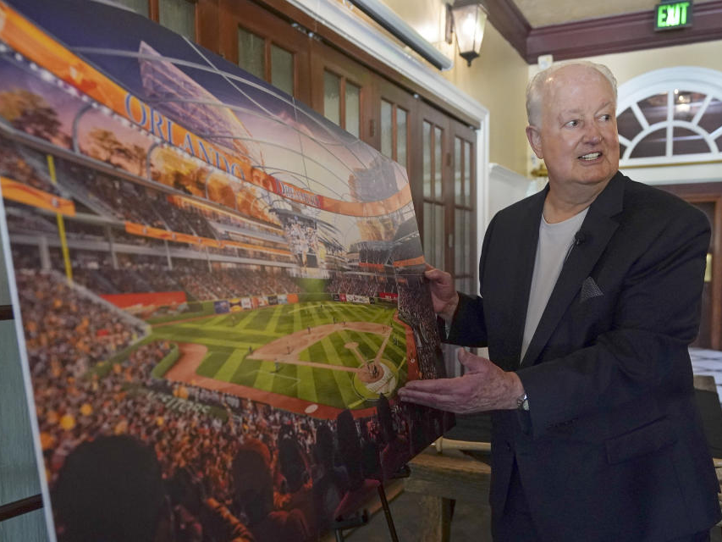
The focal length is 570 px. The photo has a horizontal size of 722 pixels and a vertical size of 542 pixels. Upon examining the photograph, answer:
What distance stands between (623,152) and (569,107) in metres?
4.23

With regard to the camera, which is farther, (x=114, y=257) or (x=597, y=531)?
(x=597, y=531)

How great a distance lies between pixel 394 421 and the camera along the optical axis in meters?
1.18

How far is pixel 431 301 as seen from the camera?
59.0 inches

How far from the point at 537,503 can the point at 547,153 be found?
75 centimetres

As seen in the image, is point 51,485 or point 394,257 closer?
point 51,485

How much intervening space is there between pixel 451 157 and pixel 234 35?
6.79 feet

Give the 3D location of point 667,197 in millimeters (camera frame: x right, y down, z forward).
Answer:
(636, -152, 1174)

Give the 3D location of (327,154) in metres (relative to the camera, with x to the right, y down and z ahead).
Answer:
(-0.07, -0.23, 1.15)

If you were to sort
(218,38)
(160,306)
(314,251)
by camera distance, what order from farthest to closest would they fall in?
(218,38), (314,251), (160,306)

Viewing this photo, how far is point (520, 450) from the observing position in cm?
120

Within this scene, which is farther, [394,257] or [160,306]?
[394,257]

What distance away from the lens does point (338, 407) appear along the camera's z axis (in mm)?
1010

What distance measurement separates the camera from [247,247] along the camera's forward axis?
853 millimetres

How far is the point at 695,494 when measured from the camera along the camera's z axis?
3.67 ft

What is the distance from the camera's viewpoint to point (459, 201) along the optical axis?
3.85 meters

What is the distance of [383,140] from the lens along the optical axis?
9.29 ft

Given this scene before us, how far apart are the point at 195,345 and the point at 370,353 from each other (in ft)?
1.57

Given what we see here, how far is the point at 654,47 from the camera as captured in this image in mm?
4688

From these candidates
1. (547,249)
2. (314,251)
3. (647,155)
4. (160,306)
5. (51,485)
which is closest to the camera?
(51,485)

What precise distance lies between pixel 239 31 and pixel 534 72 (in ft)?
12.7

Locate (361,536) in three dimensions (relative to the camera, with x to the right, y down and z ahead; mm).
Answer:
(4, 1215, 2606)

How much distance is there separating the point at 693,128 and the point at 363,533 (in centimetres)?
412
